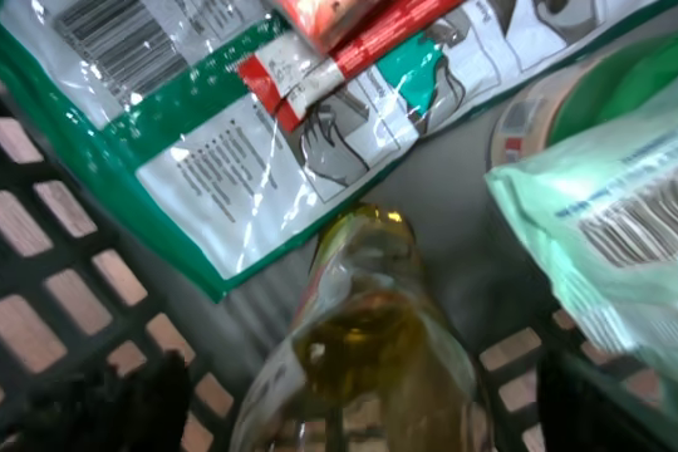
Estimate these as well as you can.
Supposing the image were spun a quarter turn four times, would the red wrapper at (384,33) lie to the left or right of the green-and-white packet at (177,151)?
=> right
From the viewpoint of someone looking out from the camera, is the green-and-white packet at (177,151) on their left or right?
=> left
